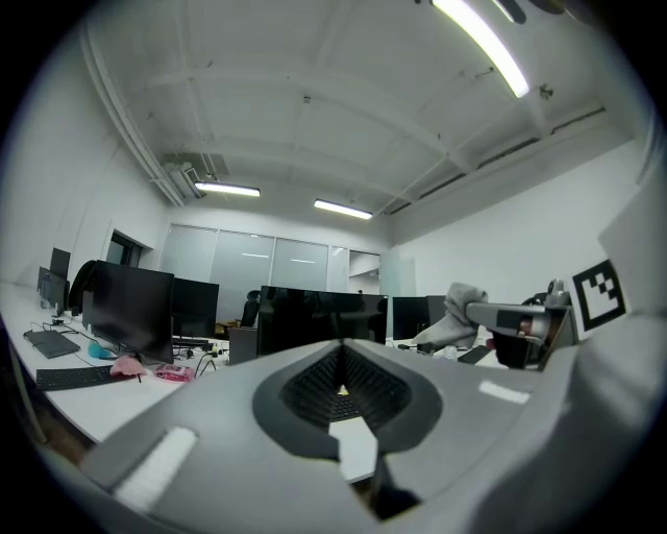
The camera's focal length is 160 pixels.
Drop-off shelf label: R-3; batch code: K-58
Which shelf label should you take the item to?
R-3
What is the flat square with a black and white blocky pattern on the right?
A fiducial marker
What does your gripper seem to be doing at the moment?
Nothing clear; it isn't visibly holding anything
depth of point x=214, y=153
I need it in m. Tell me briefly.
Estimated at 2.23 m.
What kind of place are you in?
An office with white walls
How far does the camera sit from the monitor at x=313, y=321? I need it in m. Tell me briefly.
About 0.65 m.
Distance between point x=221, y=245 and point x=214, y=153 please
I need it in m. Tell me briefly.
About 1.87 m.
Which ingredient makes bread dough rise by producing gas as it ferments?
Yeast
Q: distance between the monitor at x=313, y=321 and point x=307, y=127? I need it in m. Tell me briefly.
Around 2.75 m, point to point.
